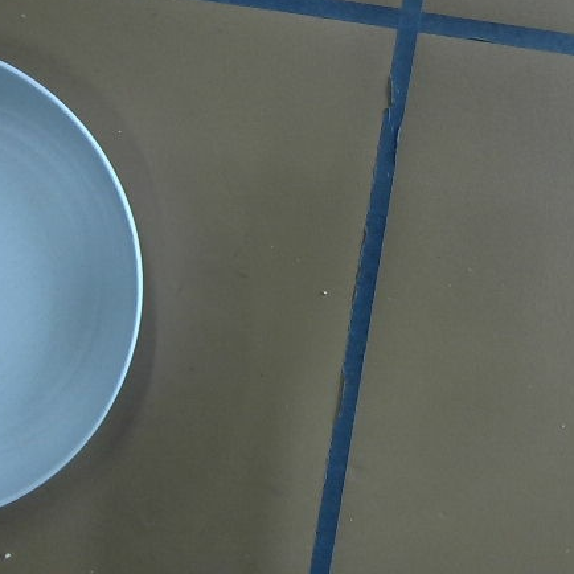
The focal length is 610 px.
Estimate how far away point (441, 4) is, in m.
0.30
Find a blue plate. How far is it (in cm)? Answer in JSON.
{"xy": [32, 263], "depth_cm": 30.4}
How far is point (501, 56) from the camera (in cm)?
30.4
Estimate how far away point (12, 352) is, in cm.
30.5
